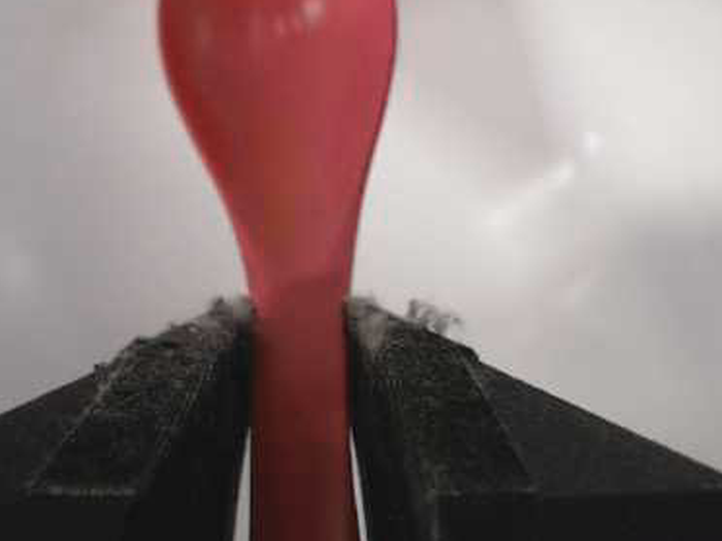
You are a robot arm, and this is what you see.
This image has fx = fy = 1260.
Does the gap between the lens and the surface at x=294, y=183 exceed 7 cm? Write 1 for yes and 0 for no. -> 1
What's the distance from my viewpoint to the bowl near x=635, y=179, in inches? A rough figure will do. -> around 9 in
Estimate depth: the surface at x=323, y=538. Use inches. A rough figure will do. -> around 6 in
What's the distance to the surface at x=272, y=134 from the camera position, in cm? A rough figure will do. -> around 18 cm
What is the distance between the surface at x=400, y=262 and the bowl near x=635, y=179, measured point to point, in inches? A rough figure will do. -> around 2 in
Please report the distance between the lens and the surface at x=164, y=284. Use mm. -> around 237 mm
